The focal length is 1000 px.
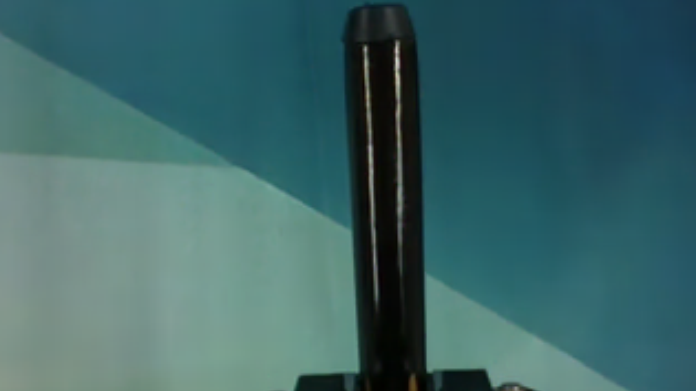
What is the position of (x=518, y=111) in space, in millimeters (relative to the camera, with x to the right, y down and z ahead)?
(68, -33, 395)

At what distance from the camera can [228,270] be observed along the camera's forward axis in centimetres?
39.5

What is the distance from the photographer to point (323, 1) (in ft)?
1.312

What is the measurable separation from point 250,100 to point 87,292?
0.097m

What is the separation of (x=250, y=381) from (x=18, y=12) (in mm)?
173

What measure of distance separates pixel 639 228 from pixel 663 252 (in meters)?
0.013

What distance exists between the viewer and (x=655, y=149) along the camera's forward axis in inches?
15.41

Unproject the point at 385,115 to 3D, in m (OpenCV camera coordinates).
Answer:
(0.006, -0.012, 0.149)

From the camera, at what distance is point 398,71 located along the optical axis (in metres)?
0.148

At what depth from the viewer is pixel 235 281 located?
0.394m

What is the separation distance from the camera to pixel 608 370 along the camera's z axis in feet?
1.270

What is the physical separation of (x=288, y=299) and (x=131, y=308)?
0.199 feet

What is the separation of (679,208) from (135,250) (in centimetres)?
21.4

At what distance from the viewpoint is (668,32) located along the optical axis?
394mm

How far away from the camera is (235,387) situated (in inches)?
15.41

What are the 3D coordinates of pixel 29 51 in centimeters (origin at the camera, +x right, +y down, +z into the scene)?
(-12.6, -5.7, 40.2)

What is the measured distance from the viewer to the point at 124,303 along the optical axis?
15.55 inches

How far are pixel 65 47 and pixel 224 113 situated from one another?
2.71 inches
